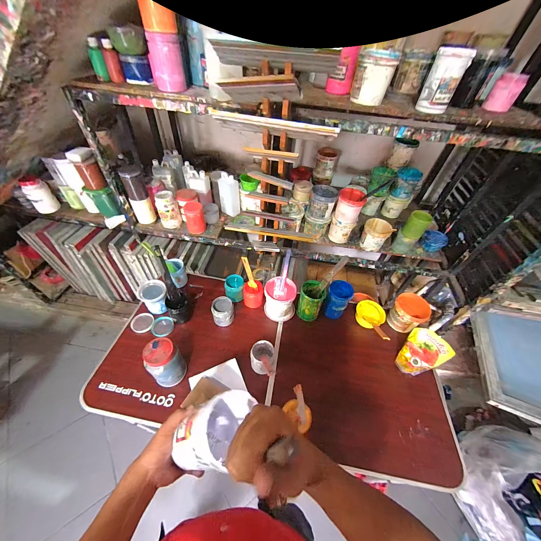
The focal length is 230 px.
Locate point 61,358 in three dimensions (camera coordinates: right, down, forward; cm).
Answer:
(-131.0, 55.1, 143.0)

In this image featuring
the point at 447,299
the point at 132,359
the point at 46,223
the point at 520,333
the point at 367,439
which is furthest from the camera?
the point at 447,299

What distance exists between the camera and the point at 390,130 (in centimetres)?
69.5

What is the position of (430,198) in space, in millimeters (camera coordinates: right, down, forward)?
(1036, -464, 1482)

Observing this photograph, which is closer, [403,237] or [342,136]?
[403,237]

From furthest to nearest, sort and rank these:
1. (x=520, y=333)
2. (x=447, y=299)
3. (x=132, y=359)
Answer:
(x=447, y=299) > (x=520, y=333) > (x=132, y=359)

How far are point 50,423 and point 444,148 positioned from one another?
269.2 cm

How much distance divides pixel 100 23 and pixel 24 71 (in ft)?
0.830

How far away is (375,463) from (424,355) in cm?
37.0

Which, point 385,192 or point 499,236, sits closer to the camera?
point 499,236

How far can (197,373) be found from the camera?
0.785 m

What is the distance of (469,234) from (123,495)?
1413mm

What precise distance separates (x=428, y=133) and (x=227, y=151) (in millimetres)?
1176

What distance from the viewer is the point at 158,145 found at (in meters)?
1.275

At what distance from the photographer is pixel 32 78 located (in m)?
0.659

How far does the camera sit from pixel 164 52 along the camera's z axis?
0.664m

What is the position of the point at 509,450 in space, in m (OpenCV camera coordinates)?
(0.978, 0.739, 0.936)

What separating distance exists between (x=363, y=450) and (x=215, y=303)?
2.281ft

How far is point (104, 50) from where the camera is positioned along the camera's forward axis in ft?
2.320

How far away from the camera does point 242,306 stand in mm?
1005

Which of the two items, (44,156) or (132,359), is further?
(44,156)

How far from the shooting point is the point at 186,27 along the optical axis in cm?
70.5

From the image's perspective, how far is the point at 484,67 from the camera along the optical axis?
2.405ft
